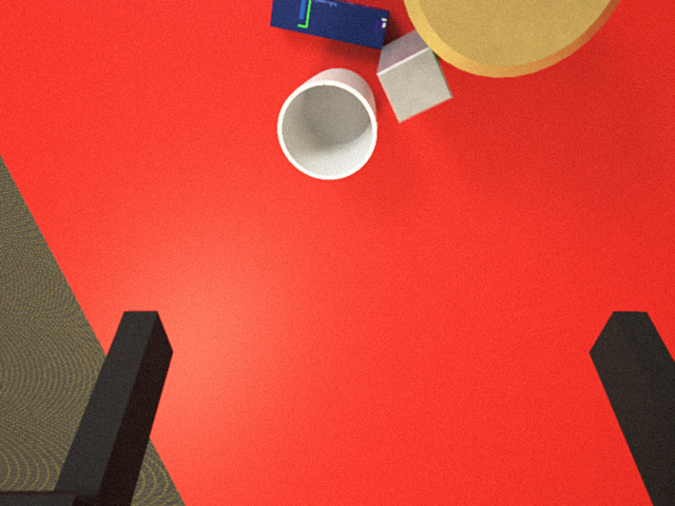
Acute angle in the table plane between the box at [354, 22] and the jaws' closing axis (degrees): 10
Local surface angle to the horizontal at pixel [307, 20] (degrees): 0
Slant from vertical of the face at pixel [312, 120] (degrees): 89
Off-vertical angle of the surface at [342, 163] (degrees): 3
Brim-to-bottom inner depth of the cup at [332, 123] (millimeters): 45
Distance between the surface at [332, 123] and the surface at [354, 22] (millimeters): 55
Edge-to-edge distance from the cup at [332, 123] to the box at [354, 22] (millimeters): 14
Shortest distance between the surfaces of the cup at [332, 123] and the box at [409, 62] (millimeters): 12
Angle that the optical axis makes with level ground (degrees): 60
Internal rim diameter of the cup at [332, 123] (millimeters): 44
